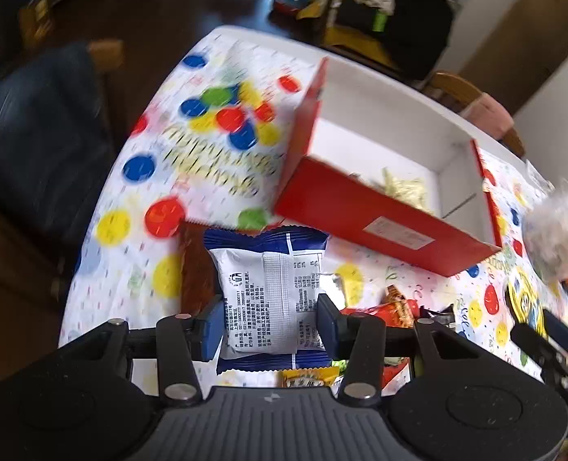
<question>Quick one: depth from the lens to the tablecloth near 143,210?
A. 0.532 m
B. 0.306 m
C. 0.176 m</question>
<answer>B</answer>
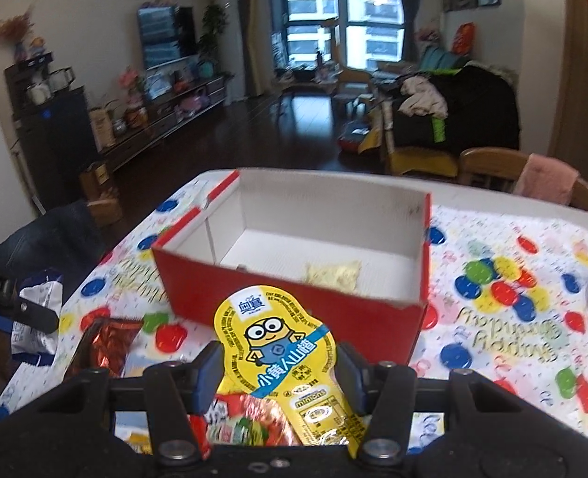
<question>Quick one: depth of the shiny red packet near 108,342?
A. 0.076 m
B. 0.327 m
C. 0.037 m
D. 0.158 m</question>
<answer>B</answer>
